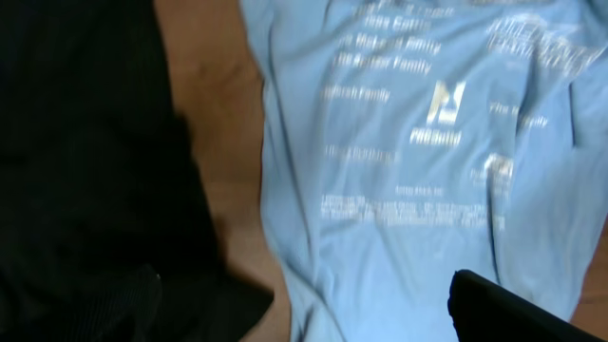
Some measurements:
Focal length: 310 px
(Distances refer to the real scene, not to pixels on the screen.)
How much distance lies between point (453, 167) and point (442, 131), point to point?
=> Roughly 4.3 cm.
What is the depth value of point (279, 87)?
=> Roughly 30.6 cm.
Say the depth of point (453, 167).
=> Roughly 33.8 cm.
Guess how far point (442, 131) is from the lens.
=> Roughly 32.7 cm.
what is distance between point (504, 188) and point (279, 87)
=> Roughly 27.5 cm.
